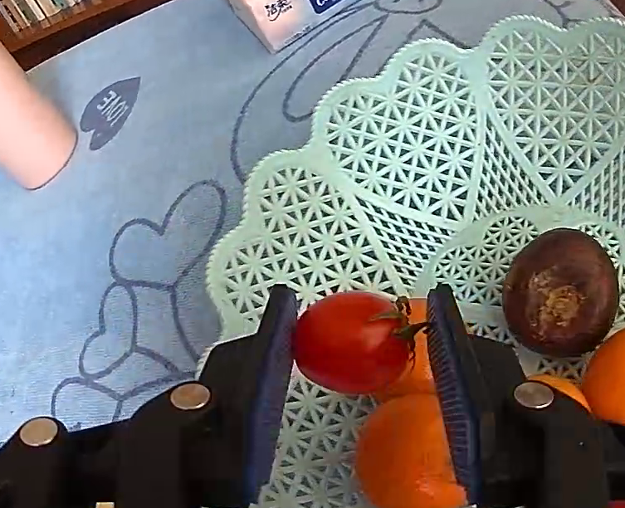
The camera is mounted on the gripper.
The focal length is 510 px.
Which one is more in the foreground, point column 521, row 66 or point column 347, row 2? point column 521, row 66
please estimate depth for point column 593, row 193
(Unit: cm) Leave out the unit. 18.4
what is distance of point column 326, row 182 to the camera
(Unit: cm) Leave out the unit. 20.2
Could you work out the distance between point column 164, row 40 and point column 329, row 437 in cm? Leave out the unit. 36.1
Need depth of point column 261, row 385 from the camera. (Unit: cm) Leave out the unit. 8.8
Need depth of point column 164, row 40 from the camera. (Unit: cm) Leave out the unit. 39.7
